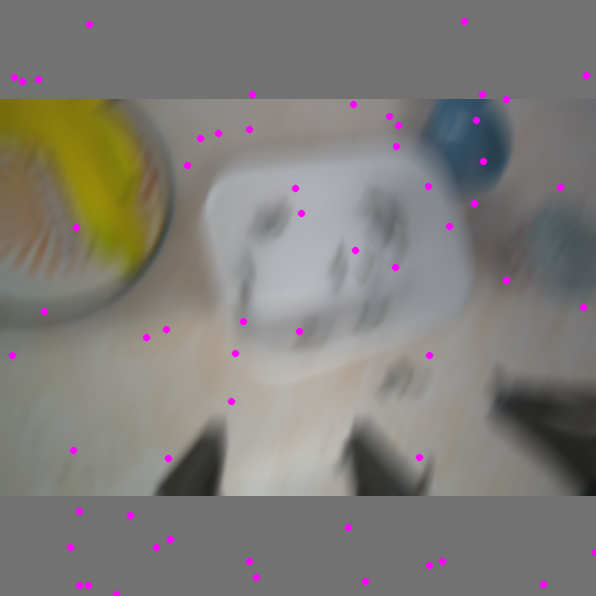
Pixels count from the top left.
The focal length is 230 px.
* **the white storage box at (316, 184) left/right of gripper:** right
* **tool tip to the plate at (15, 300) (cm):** 23.1
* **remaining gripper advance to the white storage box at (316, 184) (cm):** 18.7
